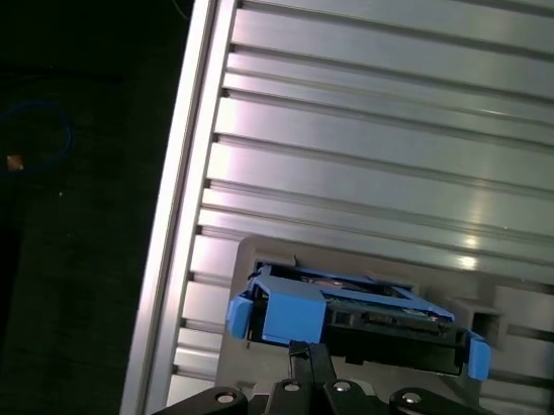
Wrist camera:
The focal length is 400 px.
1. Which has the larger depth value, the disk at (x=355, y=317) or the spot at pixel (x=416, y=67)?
The spot at pixel (x=416, y=67).
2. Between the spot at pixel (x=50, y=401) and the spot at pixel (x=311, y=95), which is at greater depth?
The spot at pixel (x=50, y=401).
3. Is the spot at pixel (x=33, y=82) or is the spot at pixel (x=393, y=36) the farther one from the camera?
The spot at pixel (x=33, y=82).
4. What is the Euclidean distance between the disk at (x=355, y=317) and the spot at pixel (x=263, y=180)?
18 centimeters.
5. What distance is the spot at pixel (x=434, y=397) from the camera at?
11 centimeters.
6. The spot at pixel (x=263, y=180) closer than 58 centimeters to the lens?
Yes.
